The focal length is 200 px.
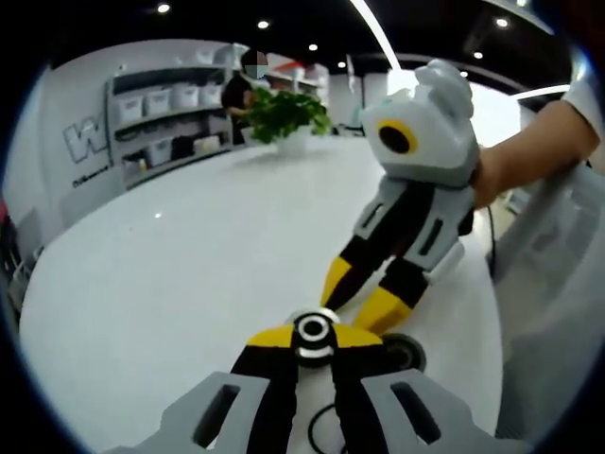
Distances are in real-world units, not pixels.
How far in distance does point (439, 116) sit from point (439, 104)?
11 millimetres

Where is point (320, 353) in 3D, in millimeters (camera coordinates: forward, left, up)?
(108, -7, -74)

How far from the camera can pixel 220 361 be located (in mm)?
114

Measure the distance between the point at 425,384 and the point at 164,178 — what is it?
39.60 inches

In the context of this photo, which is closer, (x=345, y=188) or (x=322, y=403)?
(x=322, y=403)

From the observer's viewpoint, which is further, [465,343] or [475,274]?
[475,274]

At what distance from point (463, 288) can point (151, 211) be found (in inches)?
23.27

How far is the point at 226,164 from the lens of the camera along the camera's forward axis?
0.764 metres

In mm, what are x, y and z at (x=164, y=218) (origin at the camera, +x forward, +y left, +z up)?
(333, 294, 30)

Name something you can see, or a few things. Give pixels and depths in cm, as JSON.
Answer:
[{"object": "leafy green plant", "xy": [284, 112], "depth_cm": 63.4}]

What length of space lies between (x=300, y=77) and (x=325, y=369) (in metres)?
3.865

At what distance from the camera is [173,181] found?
620 mm

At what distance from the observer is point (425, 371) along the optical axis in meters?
0.099

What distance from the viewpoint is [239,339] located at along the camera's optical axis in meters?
0.133

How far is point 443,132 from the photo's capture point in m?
0.085

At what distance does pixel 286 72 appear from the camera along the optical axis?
8.622 feet

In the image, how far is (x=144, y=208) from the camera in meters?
0.395

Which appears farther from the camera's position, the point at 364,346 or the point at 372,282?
the point at 372,282
